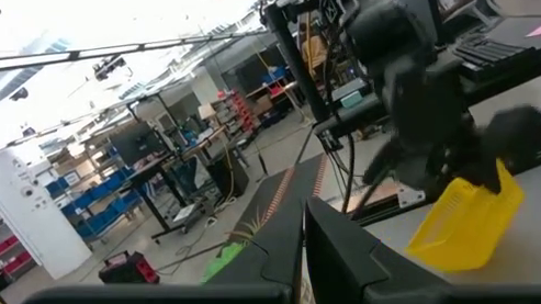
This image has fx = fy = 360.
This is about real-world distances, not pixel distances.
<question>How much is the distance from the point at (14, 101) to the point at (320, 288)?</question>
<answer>212.9 inches</answer>
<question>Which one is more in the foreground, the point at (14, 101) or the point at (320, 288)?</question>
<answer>the point at (320, 288)</answer>
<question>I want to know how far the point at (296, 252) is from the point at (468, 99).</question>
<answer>41.5 inches</answer>
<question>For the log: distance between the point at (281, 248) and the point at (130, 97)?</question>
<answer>212.5 inches</answer>
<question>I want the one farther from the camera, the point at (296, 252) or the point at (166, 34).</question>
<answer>the point at (166, 34)</answer>
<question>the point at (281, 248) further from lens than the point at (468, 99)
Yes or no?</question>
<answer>no</answer>
